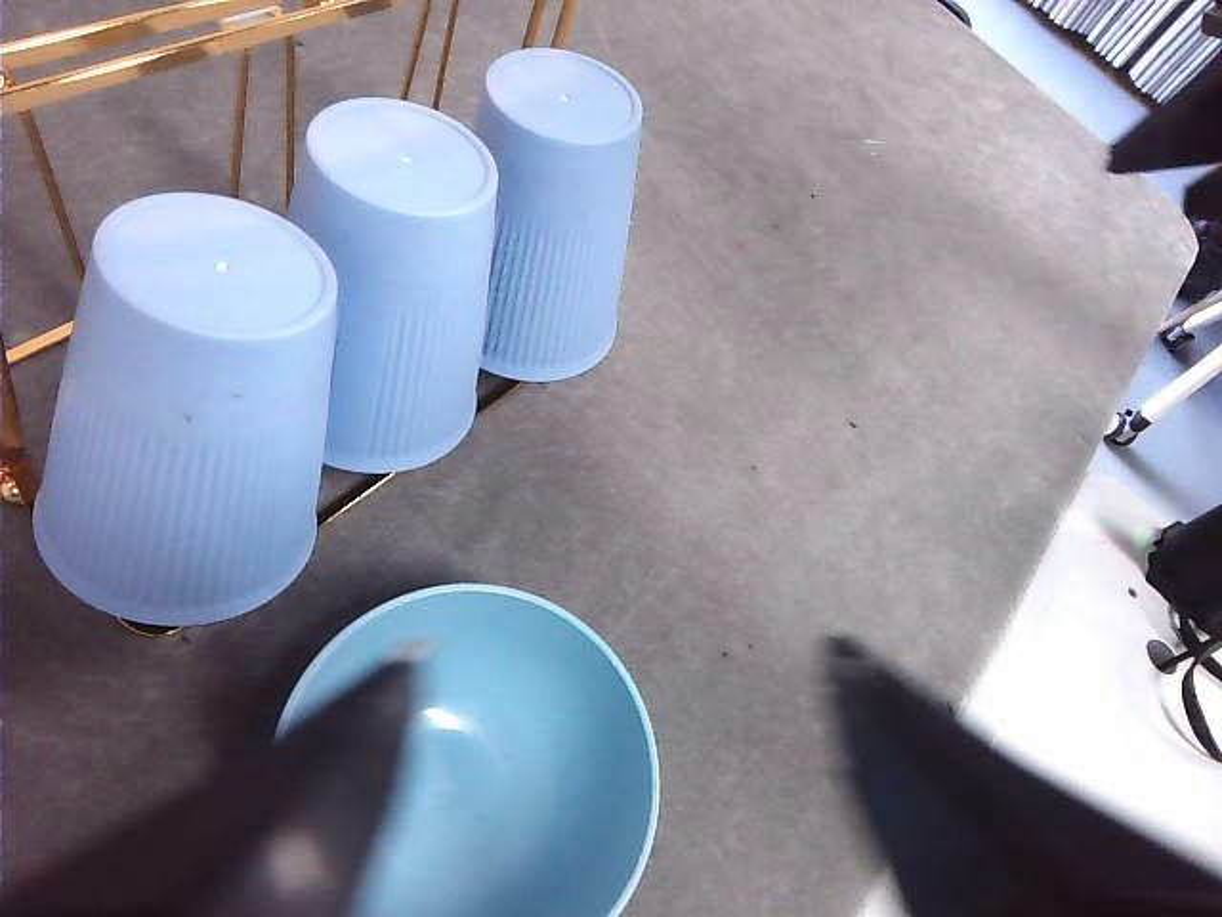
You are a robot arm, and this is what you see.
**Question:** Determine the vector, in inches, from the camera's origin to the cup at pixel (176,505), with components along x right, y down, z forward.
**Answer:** [-4.8, 0.5, 9.4]

